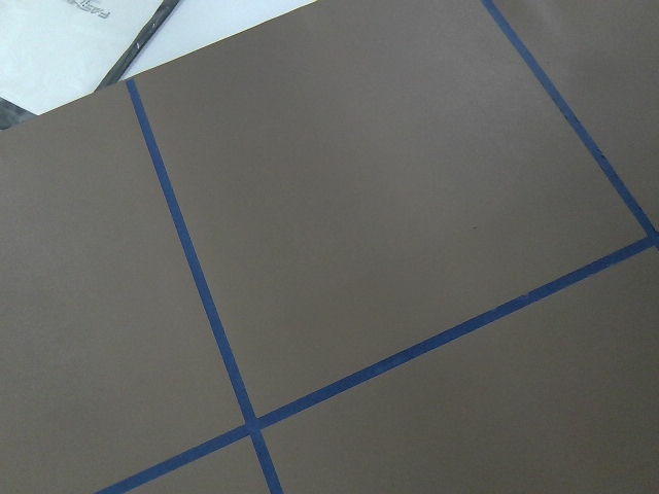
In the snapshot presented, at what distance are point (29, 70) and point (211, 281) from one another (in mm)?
479

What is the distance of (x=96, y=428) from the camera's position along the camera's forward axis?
0.425m

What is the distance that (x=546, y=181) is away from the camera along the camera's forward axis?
18.23 inches

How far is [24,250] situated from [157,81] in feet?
0.748

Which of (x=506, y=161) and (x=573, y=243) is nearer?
(x=573, y=243)

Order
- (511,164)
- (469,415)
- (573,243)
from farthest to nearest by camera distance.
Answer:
(511,164)
(573,243)
(469,415)

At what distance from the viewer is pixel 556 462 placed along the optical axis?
38.8 centimetres

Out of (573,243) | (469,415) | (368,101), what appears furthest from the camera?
(368,101)

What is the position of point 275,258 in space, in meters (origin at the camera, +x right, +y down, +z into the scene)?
(-0.053, 0.009, 0.461)

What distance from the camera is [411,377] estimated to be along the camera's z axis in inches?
16.43

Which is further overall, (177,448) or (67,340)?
(67,340)

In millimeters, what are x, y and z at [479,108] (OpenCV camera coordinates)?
(154, -146, 494)

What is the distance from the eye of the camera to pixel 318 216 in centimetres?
47.1

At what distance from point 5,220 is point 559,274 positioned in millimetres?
552

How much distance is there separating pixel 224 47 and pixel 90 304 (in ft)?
1.029

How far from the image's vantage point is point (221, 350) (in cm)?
43.8

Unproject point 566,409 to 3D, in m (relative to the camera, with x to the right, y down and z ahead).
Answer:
(0.198, 0.133, 0.399)

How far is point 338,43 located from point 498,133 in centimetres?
20.2

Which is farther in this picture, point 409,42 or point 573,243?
point 409,42

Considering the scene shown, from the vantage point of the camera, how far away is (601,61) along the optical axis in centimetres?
50.0

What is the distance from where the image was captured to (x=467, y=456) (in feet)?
1.292

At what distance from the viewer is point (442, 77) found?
0.508m

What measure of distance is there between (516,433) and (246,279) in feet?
0.891
